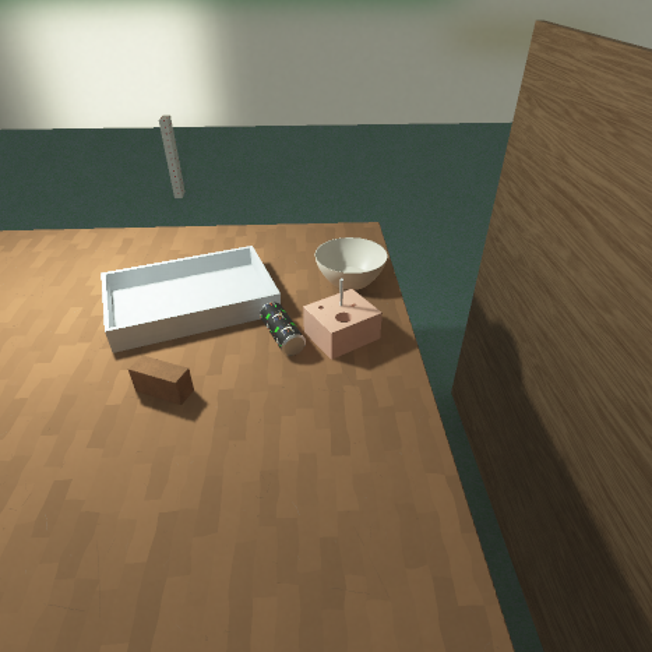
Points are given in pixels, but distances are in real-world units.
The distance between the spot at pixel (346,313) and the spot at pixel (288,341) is 135 mm.
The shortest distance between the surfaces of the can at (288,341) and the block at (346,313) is 23 mm.
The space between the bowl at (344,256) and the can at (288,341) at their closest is 148 mm.
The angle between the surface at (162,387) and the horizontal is 89 deg.
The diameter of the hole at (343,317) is 35 mm.
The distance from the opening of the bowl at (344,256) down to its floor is 67 mm.
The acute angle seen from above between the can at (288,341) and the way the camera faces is 26 deg.
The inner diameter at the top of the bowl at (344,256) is 174 mm.
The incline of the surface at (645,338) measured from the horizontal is 90 deg.
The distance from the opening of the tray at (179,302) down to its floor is 48 mm.
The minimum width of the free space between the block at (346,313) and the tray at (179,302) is 85 mm.
